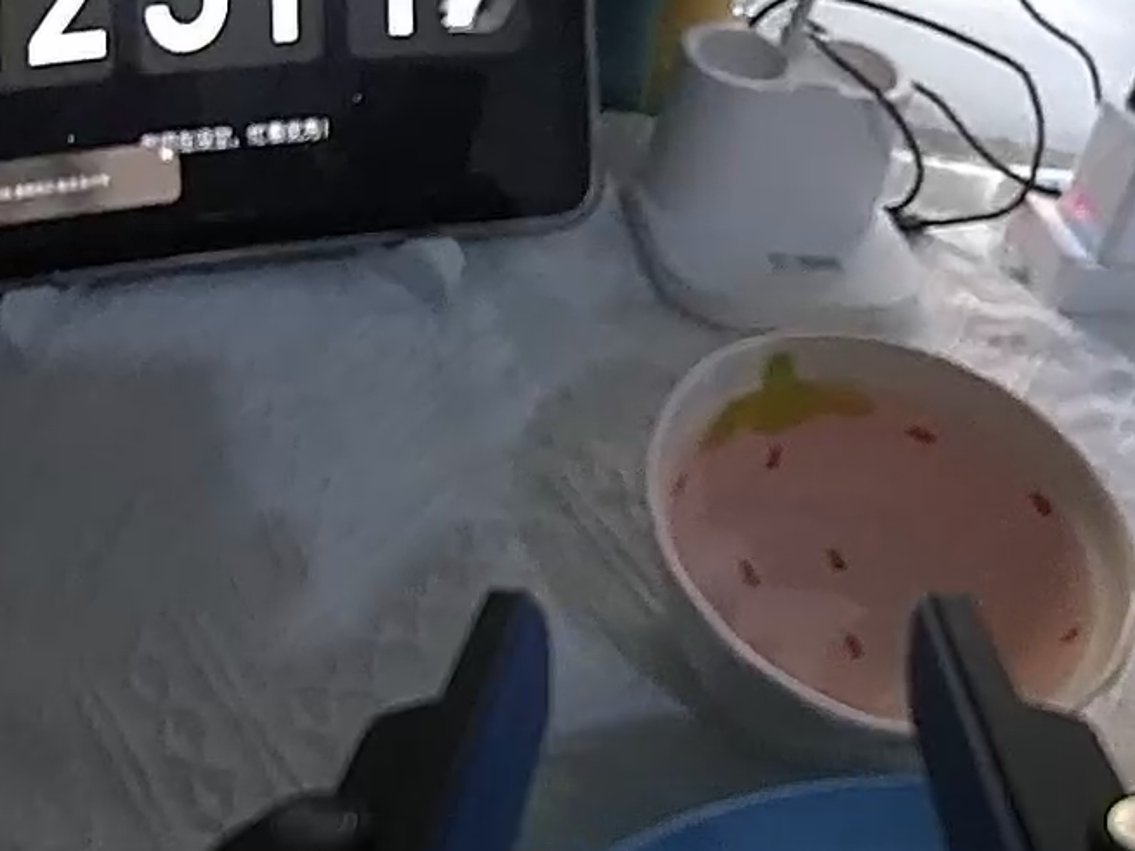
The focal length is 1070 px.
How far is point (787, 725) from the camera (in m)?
0.212
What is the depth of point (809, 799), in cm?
19.0
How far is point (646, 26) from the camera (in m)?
0.406
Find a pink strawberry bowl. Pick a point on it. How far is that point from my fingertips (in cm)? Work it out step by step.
Where the fingertips would meet: pixel (716, 636), depth ≈ 13.1 cm
Pink strawberry bowl: pixel (826, 480), depth ≈ 29.2 cm
Forward = object depth − fingertip depth = 29.2 − 13.1 = 16.1 cm
Right of the fingertips ≈ 3.0 cm
Down from the fingertips ≈ -0.1 cm
Total distance = √(forward² + right² + down²) = √(16.1² + 3.0² + (-0.1)²) = 16.4 cm
